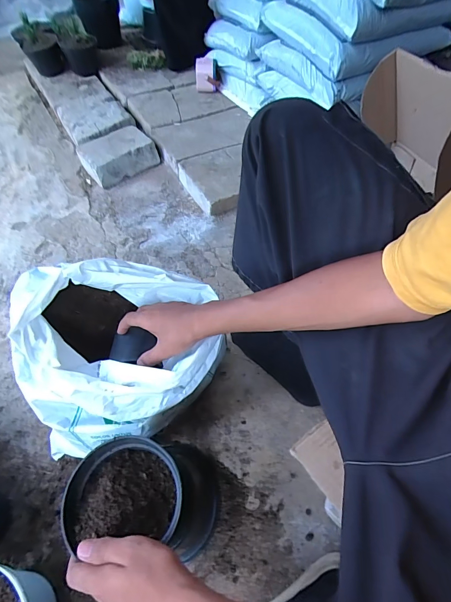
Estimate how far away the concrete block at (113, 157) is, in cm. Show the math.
Endpoints: (86, 170), (151, 140)
Actual size ≈ 21.2 cm
Size in pixels = √((151 - 86)² + (170 - 140)²) = 72 px
Focal length ≈ 340 px
Distance from the camera = focal length · actual size / size in pixels = 340 · 21.2 / 72 = 100.1 cm
